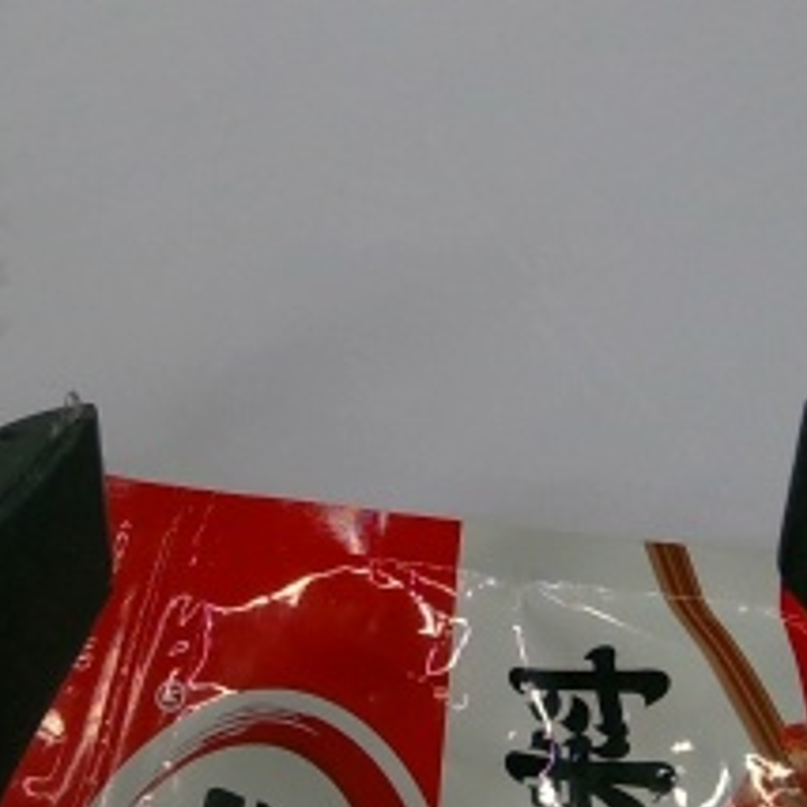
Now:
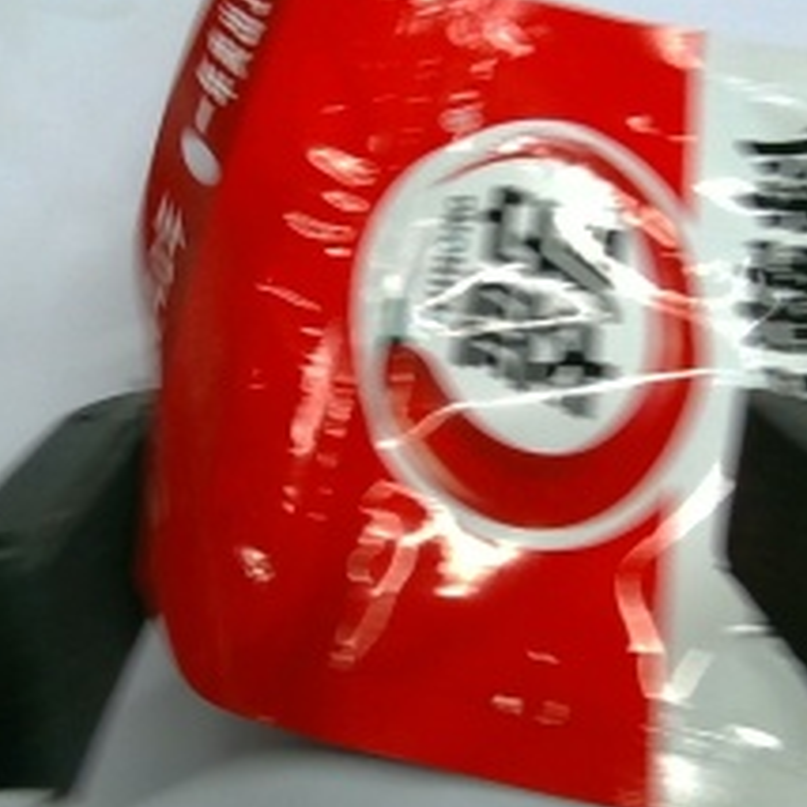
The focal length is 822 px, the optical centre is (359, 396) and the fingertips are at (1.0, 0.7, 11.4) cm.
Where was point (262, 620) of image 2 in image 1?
out of view
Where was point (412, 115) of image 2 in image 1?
[109, 701]
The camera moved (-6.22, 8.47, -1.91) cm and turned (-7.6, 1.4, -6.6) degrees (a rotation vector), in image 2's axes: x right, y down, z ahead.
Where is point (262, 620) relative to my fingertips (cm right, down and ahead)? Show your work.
Same point in image 1: out of view, so can't triangulate
Depth ~ 12.0 cm
Right of the camera = (x - centre x) * depth / focal length = (262 - 359) * 12.0 / 822 = -1.4 cm
Down from the camera = (y - centre y) * depth / focal length = (620 - 396) * 12.0 / 822 = 3.3 cm
From the fingertips = (right, down, depth) - fingertips = (-1.4, 3.3, 12.0) - (1.0, 0.7, 11.4) = (-2.4, 2.6, 0.6) cm
Between the fingers? no
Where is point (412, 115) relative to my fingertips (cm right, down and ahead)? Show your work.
Same point in image 1: (109, 701)
Lens distortion: small
Without the rotation = (109, 701) rotated by (7.6, -1.4, 6.6) degrees = (70, 554)
Disparity in y = 554 - 115 = 439 px
Pixels from centre = 554 - 396 = 158 px
Depth = (focal length * move down - pixels from centre * move ahead) / disparity = (822 * 8.47 - 158 * (-1.91)) / 439 = (6962.34 - (-301.78)) / 439 = 7264.12 / 439 = 16.5 cm
Right of the camera = (x - centre x) * depth / focal length = (412 - 359) * 16.5 / 822 = 1.1 cm
Down from the camera = (y - centre y) * depth / focal length = (115 - 396) * 16.5 / 822 = -5.6 cm
From the fingertips = (right, down, depth) - fingertips = (1.1, -5.6, 16.5) - (1.0, 0.7, 11.4) = (0.1, -6.3, 5.1) cm
Between the fingers? no
